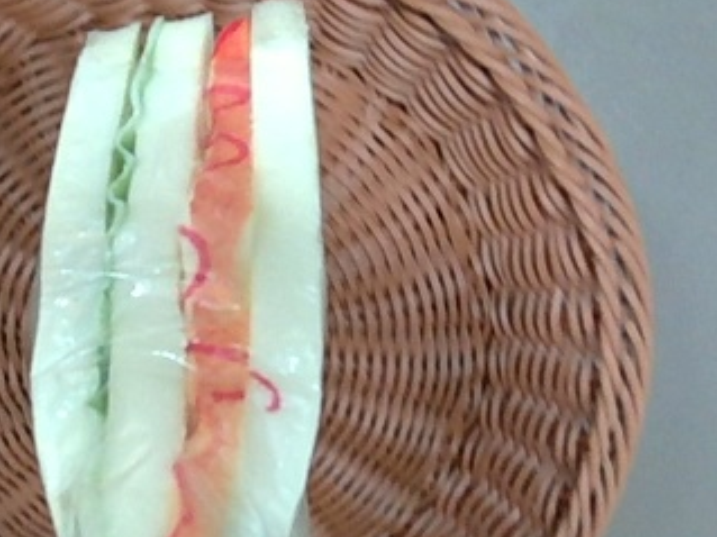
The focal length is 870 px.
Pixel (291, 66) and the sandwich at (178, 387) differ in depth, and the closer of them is the sandwich at (178, 387).
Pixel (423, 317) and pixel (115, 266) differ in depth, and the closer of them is pixel (115, 266).
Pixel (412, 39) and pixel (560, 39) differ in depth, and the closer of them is pixel (412, 39).
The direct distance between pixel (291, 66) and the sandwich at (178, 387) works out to 71 mm.
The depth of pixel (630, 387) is 273 mm.
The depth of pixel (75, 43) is 274 mm.
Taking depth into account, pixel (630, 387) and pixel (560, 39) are 118 mm apart.
